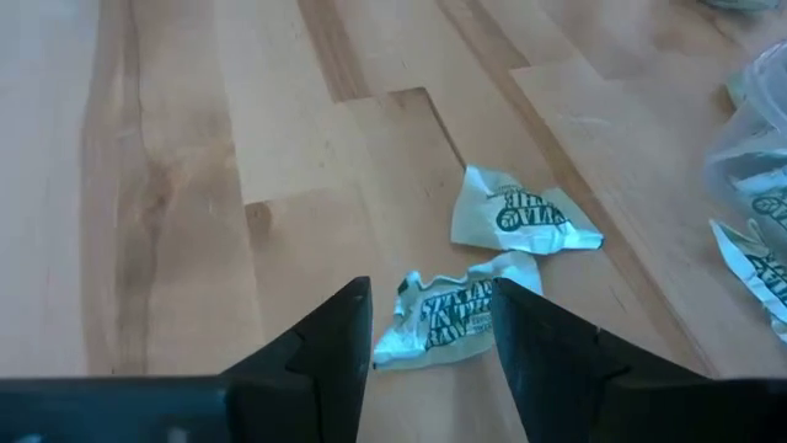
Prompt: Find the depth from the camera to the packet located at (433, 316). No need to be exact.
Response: Approximately 122 mm

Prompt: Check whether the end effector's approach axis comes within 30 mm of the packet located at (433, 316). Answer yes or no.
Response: Yes

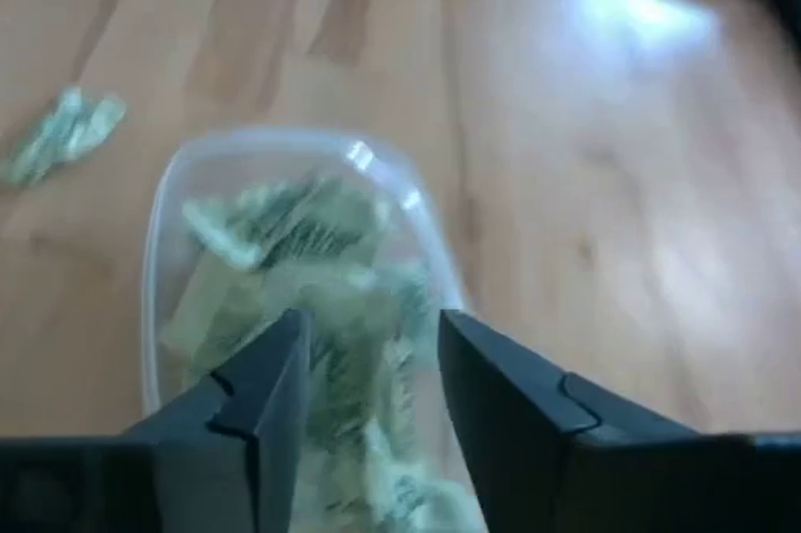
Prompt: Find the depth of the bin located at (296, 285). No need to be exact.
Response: Approximately 149 mm

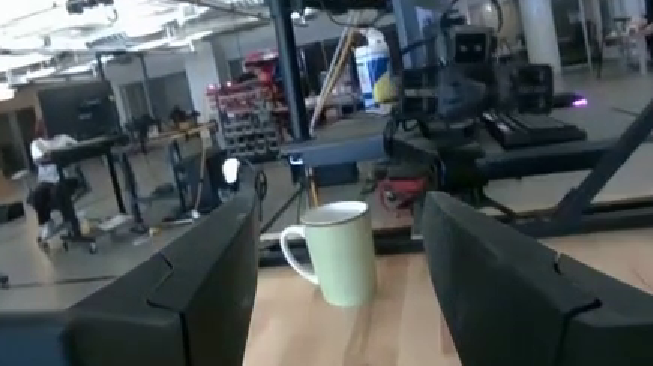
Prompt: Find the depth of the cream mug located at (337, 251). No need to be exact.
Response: Approximately 541 mm

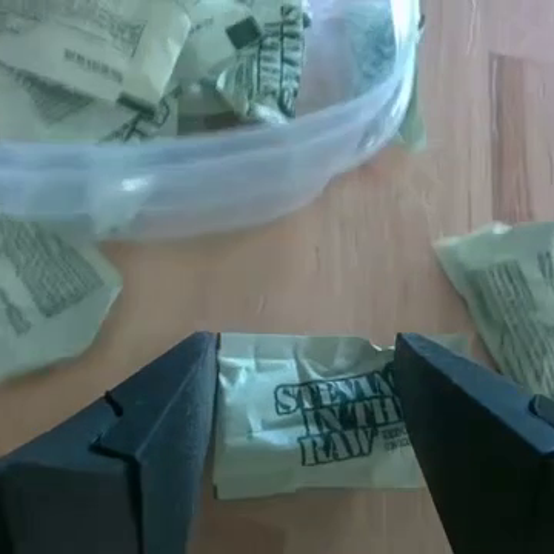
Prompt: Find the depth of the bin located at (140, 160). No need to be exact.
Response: Approximately 75 mm

